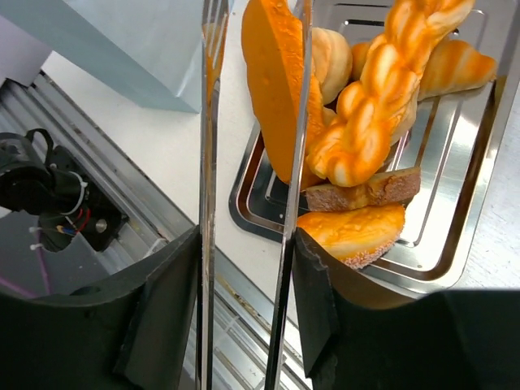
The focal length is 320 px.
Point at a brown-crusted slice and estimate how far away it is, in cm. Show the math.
Location: (396, 186)
Opposite edges: (308, 203), (420, 181)
Size in the image = √((420 − 308)² + (203 − 181)²) = 114 px
Real size ≈ 10.4 cm
Distance from the camera = focal length × real size / size in the image = 320 × 10.4 / 114 = 29.2 cm
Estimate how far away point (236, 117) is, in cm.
42.4
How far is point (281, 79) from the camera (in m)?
0.325
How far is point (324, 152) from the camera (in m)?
0.288
